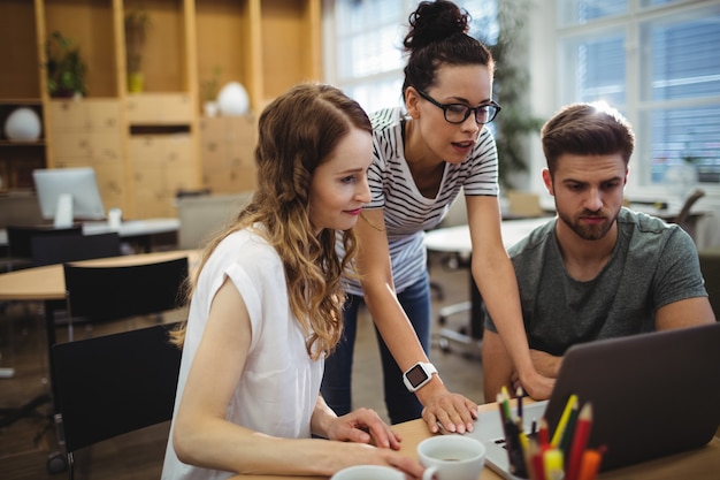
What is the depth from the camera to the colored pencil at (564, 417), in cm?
74.8
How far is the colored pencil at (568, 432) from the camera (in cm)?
71.4
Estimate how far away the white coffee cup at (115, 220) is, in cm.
430.5
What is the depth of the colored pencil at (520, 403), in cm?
89.6
